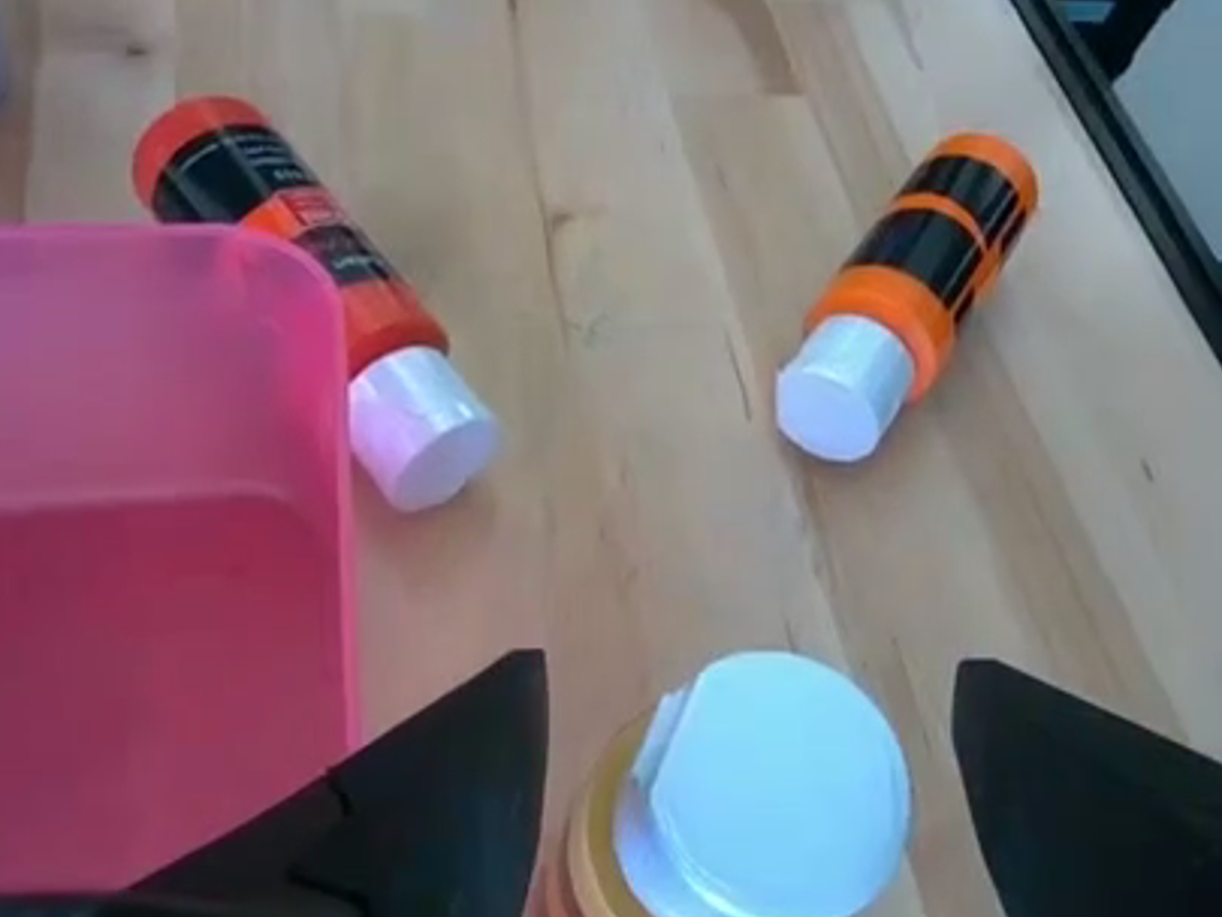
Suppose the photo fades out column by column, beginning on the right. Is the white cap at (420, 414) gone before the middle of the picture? no
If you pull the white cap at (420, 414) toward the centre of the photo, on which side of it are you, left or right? right
